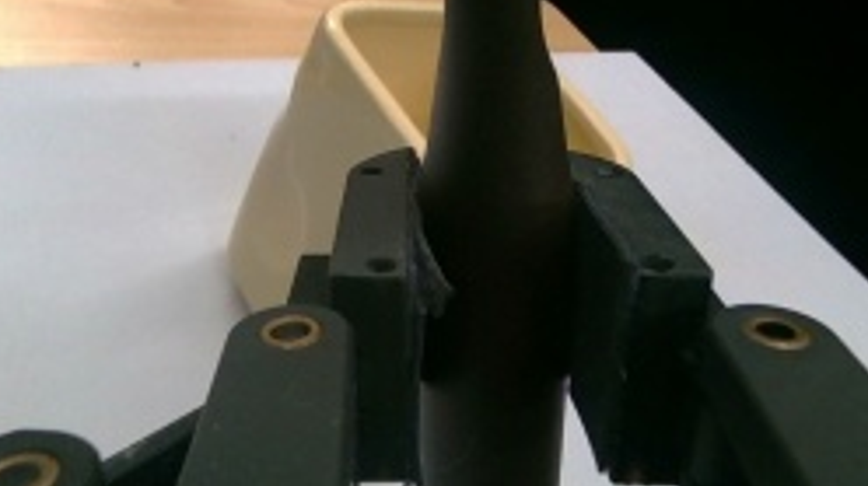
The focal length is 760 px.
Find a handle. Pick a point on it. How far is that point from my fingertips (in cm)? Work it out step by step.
Where the fingertips would meet: pixel (474, 220), depth ≈ 11.2 cm
Handle: pixel (502, 138), depth ≈ 9.0 cm
Forward = object depth - fingertip depth = 9.0 - 11.2 = -2.2 cm
Right of the fingertips ≈ 0.1 cm
Down from the fingertips ≈ -1.0 cm
Straight-line distance = √(forward² + right² + down²) = √((-2.2)² + 0.1² + (-1.0)²) = 2.4 cm
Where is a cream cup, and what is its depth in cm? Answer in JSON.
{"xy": [313, 162], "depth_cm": 22.2}
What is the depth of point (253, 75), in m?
0.37
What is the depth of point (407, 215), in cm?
9.4
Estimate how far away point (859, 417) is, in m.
0.06
